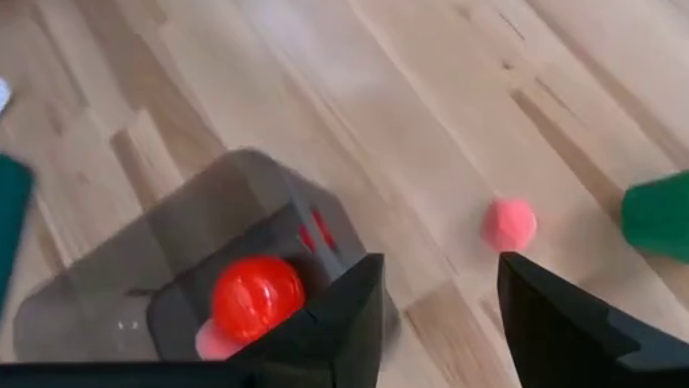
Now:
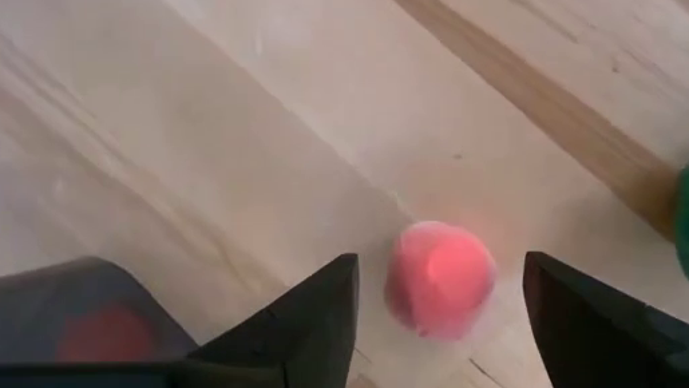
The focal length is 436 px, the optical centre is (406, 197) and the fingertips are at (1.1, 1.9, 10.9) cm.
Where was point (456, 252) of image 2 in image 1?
[520, 212]
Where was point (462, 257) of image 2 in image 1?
[523, 214]
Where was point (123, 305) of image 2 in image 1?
[332, 221]
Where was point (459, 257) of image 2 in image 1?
[522, 214]
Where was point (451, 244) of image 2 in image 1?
[519, 203]
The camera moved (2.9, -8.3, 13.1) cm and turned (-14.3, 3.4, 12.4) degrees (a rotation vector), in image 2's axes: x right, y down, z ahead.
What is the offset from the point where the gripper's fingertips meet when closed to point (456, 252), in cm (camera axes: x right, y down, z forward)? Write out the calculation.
Match in image 1: (520, 212)
Lens distortion: small
Corrected for the turn = (520, 212) rotated by (14.3, -3.4, -12.4) degrees = (484, 80)
Disparity in y = 80 − 252 = -172 px
Pixels from centre = 80 − 197 = -117 px
Depth = (focal length × move down − pixels from centre × move ahead) ÷ disparity = (436 × (-8.3) − (-117) × 13.1) ÷ (-172) = (-3618.8 − (-1532.7)) ÷ (-172) = -2086.1 ÷ (-172) = 12.1 cm
Right of the camera = (x − centre x) × depth ÷ focal length = (456 − 406) × 12.1 ÷ 436 = 1.4 cm
Down from the camera = (y − centre y) × depth ÷ focal length = (252 − 197) × 12.1 ÷ 436 = 1.5 cm
From the fingertips = (right, down, depth) − fingertips = (1.4, 1.5, 12.1) − (1.1, 1.9, 10.9) = (0.3, -0.4, 1.2) cm
Would the fingertips close on that exact spot? maybe
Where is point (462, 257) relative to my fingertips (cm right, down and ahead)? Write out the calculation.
Match in image 1: (523, 214)
Lens distortion: small
Corrected for the turn = (523, 214) rotated by (14.3, -3.4, -12.4) degrees = (488, 82)
Disparity in y = 82 − 257 = -175 px
Pixels from centre = 82 − 197 = -115 px
Depth = (focal length × move down − pixels from centre × move ahead) ÷ disparity = (436 × (-8.3) − (-115) × 13.1) ÷ (-175) = (-3618.8 − (-1506.5)) ÷ (-175) = -2112.3 ÷ (-175) = 12.1 cm
Right of the camera = (x − centre x) × depth ÷ focal length = (462 − 406) × 12.1 ÷ 436 = 1.6 cm
Down from the camera = (y − centre y) × depth ÷ focal length = (257 − 197) × 12.1 ÷ 436 = 1.7 cm
From the fingertips = (right, down, depth) − fingertips = (1.6, 1.7, 12.1) − (1.1, 1.9, 10.9) = (0.5, -0.2, 1.2) cm
Would the fingertips close on that exact spot? maybe
